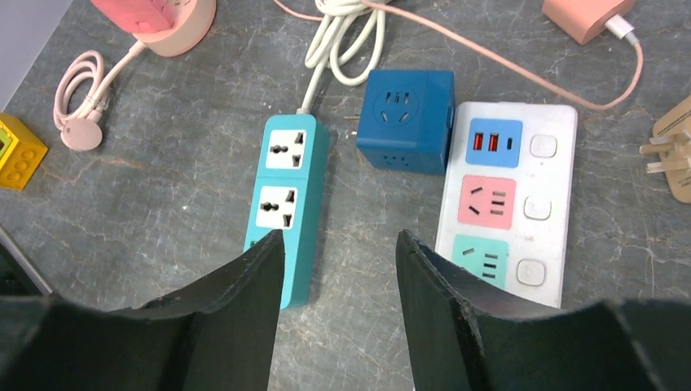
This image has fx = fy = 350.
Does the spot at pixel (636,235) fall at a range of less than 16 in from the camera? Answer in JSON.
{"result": true}
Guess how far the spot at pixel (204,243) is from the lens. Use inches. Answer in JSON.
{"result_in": 13.2}
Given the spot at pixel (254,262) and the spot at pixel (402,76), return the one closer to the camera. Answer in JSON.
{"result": "spot at pixel (254,262)"}
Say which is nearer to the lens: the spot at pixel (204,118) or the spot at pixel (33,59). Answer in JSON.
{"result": "spot at pixel (204,118)"}
